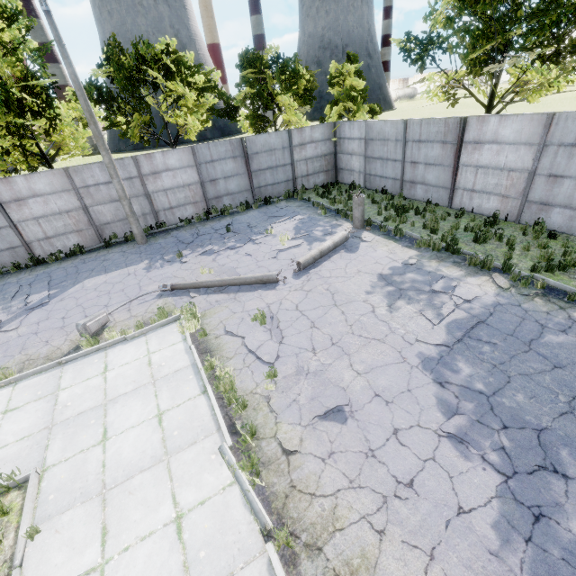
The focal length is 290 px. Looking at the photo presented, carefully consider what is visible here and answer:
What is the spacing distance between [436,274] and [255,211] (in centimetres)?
1067

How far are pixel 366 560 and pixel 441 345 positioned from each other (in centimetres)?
431

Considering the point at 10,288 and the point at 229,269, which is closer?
the point at 229,269

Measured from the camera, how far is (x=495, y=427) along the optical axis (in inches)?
189

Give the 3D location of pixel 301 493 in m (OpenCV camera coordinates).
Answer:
(0.21, 3.08, 4.31)

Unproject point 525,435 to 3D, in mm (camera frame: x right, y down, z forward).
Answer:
(3773, 2341, 4582)

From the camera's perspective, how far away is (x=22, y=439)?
5.65 metres

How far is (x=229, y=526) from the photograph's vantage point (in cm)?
407

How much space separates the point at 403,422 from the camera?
505 centimetres

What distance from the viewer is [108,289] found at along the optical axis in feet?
34.8

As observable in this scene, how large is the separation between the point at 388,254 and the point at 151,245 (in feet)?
35.7

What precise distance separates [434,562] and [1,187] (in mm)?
18125

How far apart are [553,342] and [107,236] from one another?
700 inches

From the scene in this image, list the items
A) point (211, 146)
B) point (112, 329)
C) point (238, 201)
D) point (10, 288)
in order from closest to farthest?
point (112, 329) → point (10, 288) → point (211, 146) → point (238, 201)

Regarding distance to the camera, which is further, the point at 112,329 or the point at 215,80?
the point at 215,80

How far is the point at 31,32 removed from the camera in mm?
61406

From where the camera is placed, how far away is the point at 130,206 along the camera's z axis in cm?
1329

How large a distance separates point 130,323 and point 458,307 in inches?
362

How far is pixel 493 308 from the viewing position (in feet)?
23.9

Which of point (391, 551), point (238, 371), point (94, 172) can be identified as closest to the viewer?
point (391, 551)

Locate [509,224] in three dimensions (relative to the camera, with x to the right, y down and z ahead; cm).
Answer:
(870, -249, 1129)

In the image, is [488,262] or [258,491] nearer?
[258,491]

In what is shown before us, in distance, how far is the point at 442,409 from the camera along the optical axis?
17.0 ft
